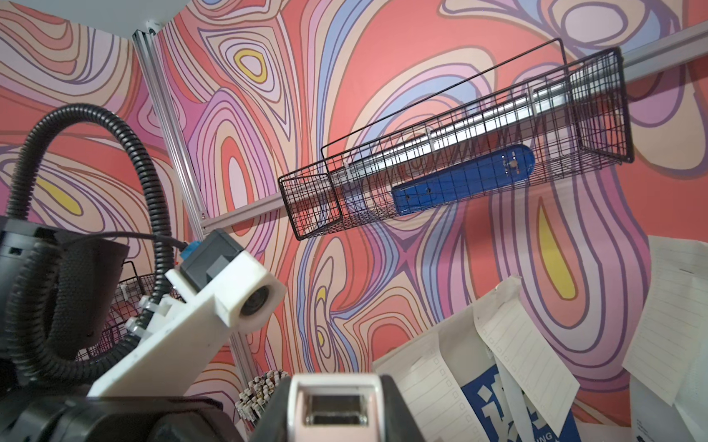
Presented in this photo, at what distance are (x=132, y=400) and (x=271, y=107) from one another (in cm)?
59.5

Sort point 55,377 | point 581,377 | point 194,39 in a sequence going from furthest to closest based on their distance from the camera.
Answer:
point 194,39
point 581,377
point 55,377

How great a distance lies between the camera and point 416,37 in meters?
0.478

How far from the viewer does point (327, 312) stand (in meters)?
0.643

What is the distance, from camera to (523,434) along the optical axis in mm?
281

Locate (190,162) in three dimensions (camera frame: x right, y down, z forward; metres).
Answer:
(-0.448, -0.148, 0.746)

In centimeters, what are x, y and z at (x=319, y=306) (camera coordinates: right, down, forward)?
(-8.4, 18.8, 65.1)

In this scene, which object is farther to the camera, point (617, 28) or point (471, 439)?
point (617, 28)

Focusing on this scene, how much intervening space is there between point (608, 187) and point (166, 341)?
1.736 ft

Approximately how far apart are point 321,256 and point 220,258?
485mm

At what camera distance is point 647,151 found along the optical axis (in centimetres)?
38.1

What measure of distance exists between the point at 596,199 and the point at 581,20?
22.0 cm

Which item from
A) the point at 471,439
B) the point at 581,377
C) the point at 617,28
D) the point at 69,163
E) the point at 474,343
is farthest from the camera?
the point at 69,163

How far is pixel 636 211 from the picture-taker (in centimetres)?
39.8

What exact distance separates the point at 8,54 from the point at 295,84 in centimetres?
53.8

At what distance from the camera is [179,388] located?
14.7cm

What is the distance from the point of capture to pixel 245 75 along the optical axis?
2.087 feet

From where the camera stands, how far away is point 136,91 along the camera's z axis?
69.3 cm

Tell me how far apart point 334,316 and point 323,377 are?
1.864ft

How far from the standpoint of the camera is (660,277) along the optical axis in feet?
1.025

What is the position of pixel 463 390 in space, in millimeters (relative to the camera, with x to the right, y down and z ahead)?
(112, 163, 287)

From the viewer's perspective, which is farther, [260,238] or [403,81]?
[260,238]

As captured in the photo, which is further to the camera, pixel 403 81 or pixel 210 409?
pixel 403 81
